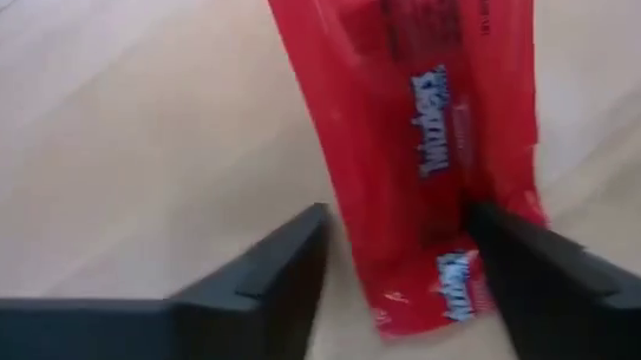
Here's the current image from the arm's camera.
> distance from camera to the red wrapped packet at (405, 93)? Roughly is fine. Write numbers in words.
eight centimetres
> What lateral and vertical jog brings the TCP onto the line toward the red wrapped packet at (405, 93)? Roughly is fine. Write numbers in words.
left by zero centimetres and up by four centimetres
